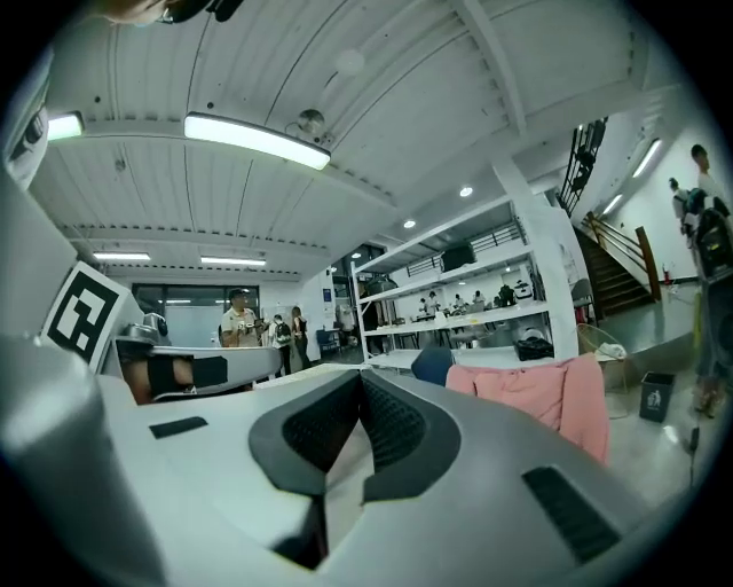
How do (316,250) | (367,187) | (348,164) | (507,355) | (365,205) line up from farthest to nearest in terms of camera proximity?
(316,250), (365,205), (367,187), (348,164), (507,355)

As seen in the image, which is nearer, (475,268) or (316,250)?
(475,268)

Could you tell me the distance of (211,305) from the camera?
354.9 cm

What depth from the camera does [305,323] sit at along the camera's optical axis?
3.73 m

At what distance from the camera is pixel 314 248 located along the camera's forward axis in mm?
3599

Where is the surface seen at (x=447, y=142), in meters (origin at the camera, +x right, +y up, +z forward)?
(0.942, 1.656, 1.504)

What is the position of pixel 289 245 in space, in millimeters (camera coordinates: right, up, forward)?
(-1503, 850, 3241)

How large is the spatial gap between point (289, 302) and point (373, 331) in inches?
137.12

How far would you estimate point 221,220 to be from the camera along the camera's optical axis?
6.784 feet

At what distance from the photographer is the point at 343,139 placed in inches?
54.76

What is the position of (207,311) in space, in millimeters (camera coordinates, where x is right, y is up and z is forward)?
(-3945, -577, 3456)

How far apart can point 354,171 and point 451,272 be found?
5.270ft

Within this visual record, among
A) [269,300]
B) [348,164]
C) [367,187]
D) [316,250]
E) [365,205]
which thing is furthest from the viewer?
[269,300]

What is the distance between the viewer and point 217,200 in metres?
1.68

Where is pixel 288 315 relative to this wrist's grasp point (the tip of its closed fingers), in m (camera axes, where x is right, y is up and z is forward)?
(-2.031, -0.680, 4.252)

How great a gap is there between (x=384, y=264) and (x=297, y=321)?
8.147ft

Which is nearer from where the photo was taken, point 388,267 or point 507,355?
point 507,355

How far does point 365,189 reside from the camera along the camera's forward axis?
201.1 centimetres

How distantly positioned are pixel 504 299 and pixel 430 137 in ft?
18.77

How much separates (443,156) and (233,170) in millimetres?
2443

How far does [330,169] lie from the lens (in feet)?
5.54

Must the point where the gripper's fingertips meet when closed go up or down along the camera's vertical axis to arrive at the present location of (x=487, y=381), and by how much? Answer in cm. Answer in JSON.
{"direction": "down", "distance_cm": 33.4}

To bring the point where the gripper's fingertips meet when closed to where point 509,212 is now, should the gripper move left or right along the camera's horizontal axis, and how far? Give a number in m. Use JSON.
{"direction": "right", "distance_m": 1.294}

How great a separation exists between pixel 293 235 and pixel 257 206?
3.265 ft

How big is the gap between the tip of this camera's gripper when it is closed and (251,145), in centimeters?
165.2

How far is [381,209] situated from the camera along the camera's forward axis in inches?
104.59

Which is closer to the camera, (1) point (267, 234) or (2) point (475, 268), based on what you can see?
(2) point (475, 268)
